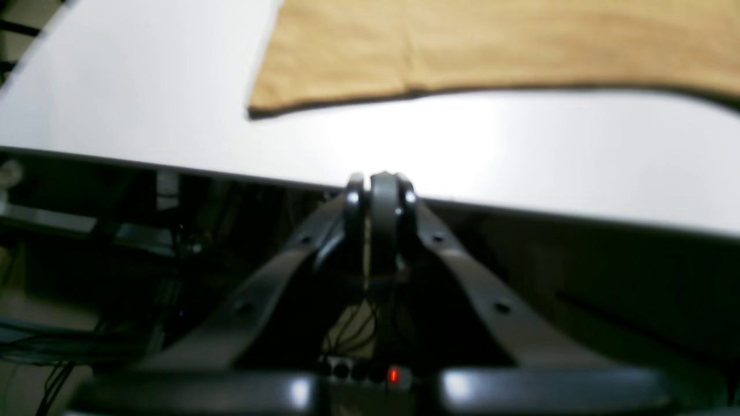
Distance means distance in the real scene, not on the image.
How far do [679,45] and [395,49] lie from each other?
0.18 meters

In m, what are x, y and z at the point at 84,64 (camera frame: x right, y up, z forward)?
(-0.227, 0.114, 0.240)

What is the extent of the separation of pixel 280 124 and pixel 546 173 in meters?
0.16

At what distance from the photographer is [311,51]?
0.22 m

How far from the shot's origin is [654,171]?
16.2 centimetres

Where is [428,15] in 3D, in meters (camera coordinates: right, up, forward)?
(0.037, 0.138, 0.221)

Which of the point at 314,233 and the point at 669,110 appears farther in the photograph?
the point at 669,110

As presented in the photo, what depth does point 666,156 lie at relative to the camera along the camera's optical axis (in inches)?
6.50

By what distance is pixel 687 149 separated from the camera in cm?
16.5

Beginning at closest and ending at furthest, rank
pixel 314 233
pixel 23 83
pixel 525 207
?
pixel 314 233
pixel 525 207
pixel 23 83

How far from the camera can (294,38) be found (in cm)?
22.4

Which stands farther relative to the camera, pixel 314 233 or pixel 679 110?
pixel 679 110

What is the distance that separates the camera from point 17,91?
0.24 metres

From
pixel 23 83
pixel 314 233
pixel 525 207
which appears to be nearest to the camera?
pixel 314 233

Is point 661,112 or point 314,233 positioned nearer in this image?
point 314,233

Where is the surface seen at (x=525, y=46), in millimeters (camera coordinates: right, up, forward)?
(97, 107, 202)

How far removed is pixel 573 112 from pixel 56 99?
35.4 cm

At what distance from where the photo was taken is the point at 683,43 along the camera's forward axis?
0.628ft

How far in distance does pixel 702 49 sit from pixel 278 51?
27.2 cm

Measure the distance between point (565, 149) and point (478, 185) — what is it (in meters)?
0.05

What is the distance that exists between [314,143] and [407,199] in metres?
0.10

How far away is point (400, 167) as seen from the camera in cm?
17.6

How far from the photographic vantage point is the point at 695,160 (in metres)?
0.16
